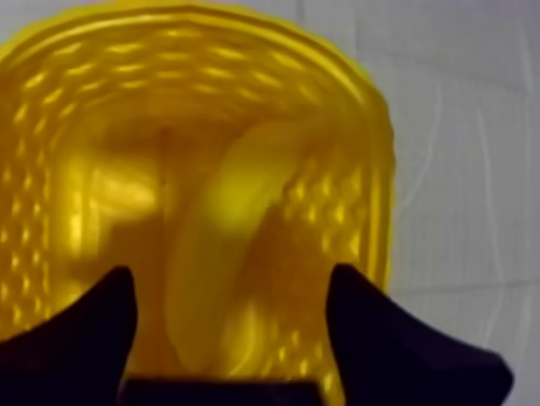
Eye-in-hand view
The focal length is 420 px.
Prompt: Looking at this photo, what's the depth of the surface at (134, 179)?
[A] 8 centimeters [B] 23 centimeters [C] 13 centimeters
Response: B

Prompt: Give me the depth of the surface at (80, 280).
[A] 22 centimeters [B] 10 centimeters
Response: A

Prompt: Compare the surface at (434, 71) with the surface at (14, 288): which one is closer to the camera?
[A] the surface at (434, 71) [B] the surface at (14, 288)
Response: B

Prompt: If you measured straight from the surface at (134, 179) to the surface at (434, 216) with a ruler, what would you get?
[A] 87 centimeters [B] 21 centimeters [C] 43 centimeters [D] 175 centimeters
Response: B

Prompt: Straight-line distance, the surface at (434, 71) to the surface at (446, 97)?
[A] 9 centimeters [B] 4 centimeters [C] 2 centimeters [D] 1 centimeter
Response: C

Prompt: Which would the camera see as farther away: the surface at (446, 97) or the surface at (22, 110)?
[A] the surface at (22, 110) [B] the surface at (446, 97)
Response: B

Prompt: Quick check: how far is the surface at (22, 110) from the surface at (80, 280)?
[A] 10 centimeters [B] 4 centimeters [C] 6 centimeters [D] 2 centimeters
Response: A

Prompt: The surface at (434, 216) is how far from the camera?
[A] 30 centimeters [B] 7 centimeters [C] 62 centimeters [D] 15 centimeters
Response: A

